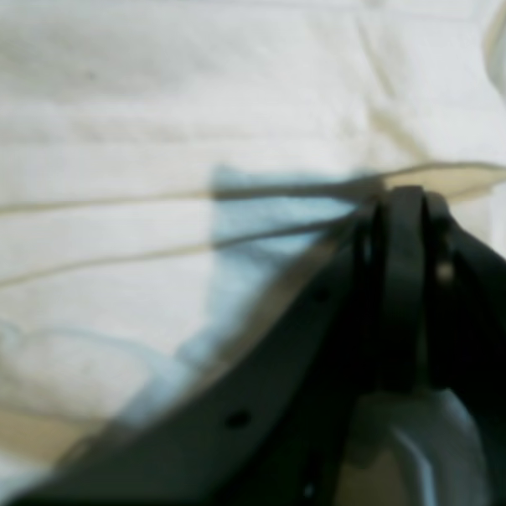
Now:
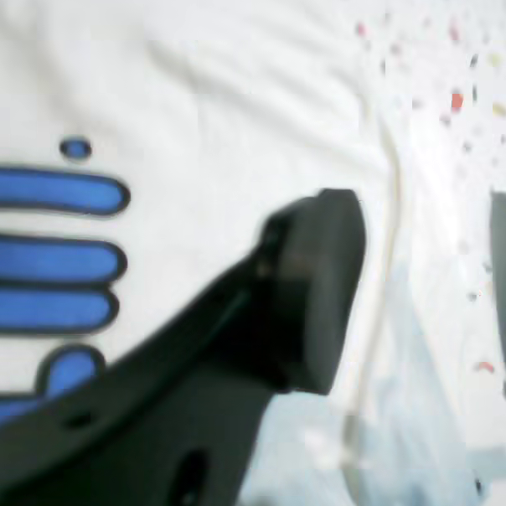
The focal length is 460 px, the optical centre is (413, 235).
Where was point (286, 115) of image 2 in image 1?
out of view
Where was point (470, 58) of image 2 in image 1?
out of view
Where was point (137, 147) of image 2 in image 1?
out of view
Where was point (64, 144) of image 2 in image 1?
out of view
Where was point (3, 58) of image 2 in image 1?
out of view
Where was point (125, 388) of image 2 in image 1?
on the gripper
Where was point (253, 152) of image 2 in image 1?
out of view
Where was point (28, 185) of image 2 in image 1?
out of view
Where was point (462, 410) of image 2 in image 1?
out of view
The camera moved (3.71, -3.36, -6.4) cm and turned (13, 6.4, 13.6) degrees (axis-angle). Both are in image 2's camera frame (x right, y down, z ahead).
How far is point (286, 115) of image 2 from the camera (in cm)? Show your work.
In image 1: out of view, so can't triangulate
Depth by eye: about 24.0 cm
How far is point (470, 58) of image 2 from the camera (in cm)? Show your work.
In image 1: out of view, so can't triangulate
Depth by eye: about 32.5 cm
